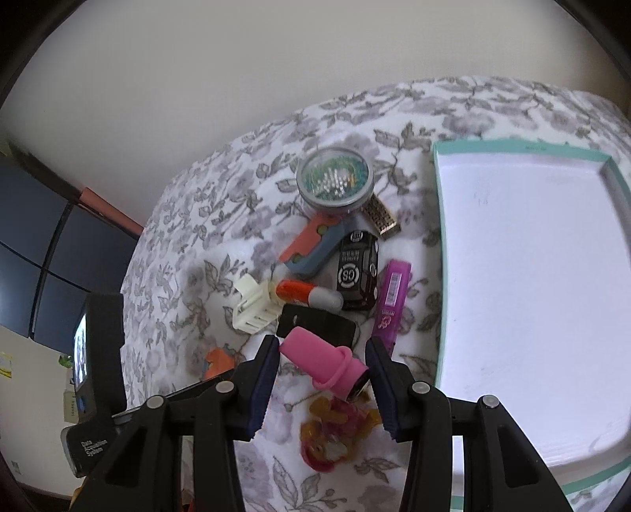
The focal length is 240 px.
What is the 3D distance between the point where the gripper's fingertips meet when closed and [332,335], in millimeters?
39

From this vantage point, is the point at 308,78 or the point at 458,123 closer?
the point at 458,123

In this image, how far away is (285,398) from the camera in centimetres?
20.2

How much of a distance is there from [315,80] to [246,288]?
40.0 cm

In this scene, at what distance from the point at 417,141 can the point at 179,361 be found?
1.400 feet

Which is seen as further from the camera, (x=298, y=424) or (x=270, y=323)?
(x=270, y=323)

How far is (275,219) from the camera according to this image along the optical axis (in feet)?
0.979

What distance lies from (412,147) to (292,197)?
0.162 m

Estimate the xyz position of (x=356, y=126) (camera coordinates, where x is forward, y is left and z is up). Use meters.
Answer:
(0.291, -0.051, 0.212)

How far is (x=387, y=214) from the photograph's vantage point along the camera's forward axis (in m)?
0.206

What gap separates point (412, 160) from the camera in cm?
23.1

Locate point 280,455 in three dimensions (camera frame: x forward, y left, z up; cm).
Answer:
(18.0, 3.7, -16.5)

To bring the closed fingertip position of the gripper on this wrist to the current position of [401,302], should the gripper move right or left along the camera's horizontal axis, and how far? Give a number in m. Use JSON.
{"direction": "right", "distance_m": 0.062}

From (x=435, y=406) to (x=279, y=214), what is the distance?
11.03 inches

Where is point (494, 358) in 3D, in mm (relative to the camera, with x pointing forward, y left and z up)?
(133, -124, -58)

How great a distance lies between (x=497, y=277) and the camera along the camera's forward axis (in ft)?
0.497

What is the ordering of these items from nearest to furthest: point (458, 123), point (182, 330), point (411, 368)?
point (411, 368) < point (458, 123) < point (182, 330)

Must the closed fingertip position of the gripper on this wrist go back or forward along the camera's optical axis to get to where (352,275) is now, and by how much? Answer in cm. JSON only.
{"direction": "forward", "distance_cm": 5.8}

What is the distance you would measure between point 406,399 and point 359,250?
140mm

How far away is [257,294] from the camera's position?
0.231 m

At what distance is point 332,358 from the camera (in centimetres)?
9.7

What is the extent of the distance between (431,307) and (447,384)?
0.200 ft

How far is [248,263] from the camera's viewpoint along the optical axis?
0.962ft

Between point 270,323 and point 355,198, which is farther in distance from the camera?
point 270,323

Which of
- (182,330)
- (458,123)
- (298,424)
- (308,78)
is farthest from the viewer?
(308,78)

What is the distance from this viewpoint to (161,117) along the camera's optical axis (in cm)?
46.1

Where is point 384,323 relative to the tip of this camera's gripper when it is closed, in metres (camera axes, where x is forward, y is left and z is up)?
(0.048, -0.048, 0.002)
